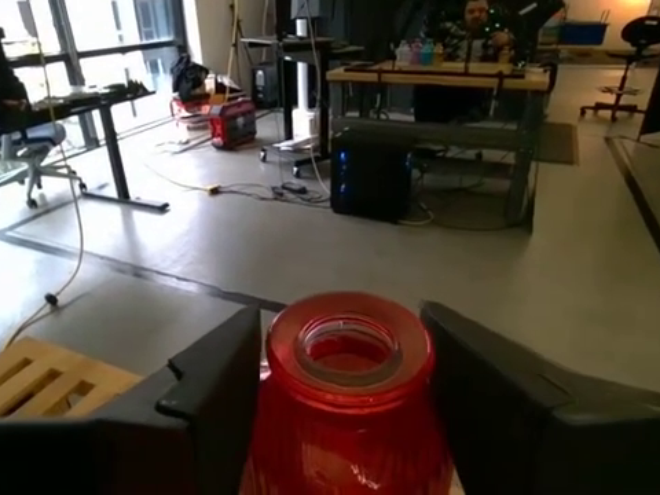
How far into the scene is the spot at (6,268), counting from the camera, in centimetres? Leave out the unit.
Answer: 225.5
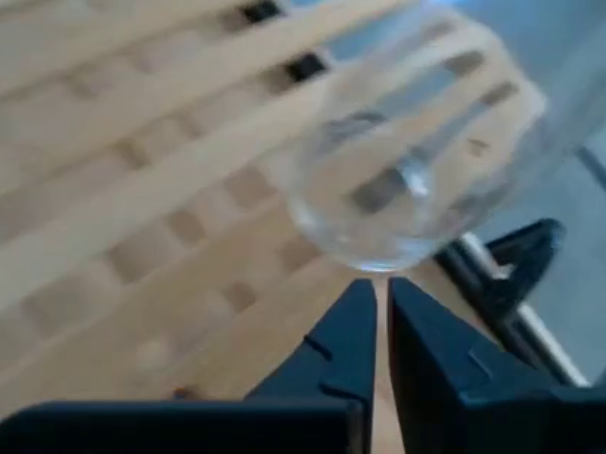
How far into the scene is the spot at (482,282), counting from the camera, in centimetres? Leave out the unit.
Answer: 34.2
